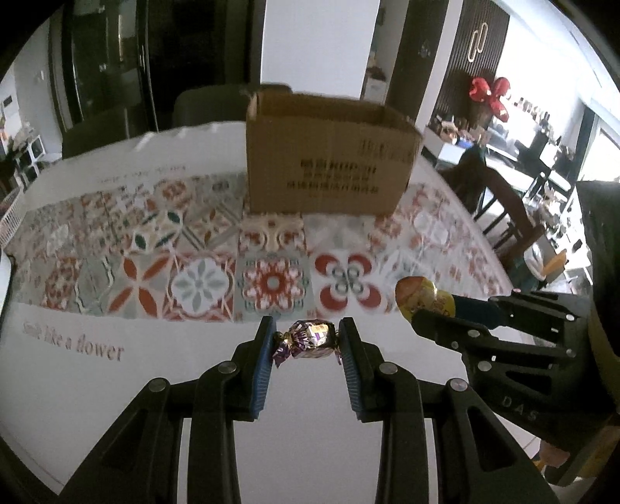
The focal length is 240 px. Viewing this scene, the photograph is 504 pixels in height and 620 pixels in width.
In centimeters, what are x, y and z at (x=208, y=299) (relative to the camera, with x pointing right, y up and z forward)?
(-11.2, -4.1, 25.3)

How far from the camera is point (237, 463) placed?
154 mm

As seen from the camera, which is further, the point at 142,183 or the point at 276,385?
the point at 142,183

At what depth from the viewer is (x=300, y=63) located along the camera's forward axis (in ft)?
3.146

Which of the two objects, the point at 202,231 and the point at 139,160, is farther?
the point at 139,160

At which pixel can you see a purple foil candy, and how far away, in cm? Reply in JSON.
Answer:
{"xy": [310, 339], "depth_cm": 10.5}

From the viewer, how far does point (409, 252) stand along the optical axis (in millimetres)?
331

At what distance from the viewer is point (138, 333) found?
21.4cm

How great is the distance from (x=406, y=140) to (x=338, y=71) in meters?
1.206

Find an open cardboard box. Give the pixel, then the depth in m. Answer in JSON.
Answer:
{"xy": [329, 166], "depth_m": 0.286}

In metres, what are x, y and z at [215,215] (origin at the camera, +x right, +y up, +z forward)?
(-0.138, 0.073, 0.335)

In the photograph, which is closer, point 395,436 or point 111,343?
point 395,436

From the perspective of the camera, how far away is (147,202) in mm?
343

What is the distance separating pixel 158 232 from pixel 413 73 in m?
3.201

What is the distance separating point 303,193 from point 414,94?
290.1 cm

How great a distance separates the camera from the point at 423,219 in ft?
1.267

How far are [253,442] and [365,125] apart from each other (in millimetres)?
353

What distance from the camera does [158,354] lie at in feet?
0.674

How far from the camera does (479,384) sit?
74mm

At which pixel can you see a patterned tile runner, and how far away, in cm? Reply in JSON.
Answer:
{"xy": [271, 279], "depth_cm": 28.0}
